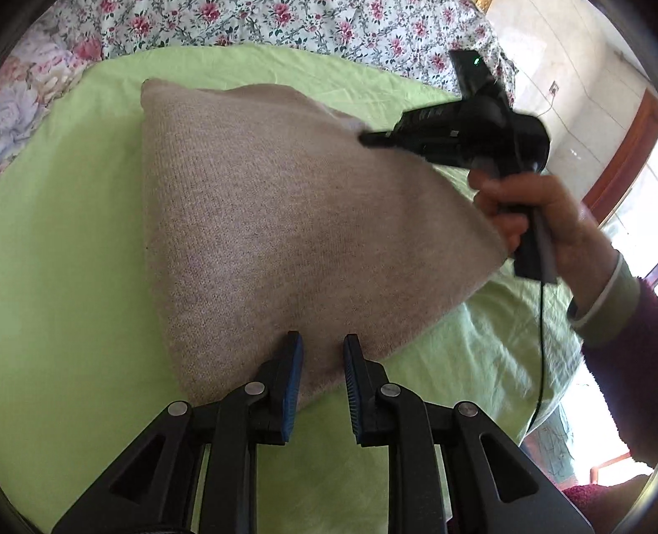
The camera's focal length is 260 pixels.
(1) what's the real distance pixel (x=294, y=250) to pixel (x=382, y=290)
I need it in millimeters. Roughly is fine. Return JSON.
Solution: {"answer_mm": 52}
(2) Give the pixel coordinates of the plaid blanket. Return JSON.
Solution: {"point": null}
(3) Camera-to-pixel (x=297, y=444) range? I need it in millimeters. Roughly is fine. Return JSON.
Solution: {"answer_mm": 96}
(4) Locate the beige knitted garment and estimate the distance from the camera (millimeters). Return JSON.
Solution: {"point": [285, 220], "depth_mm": 133}
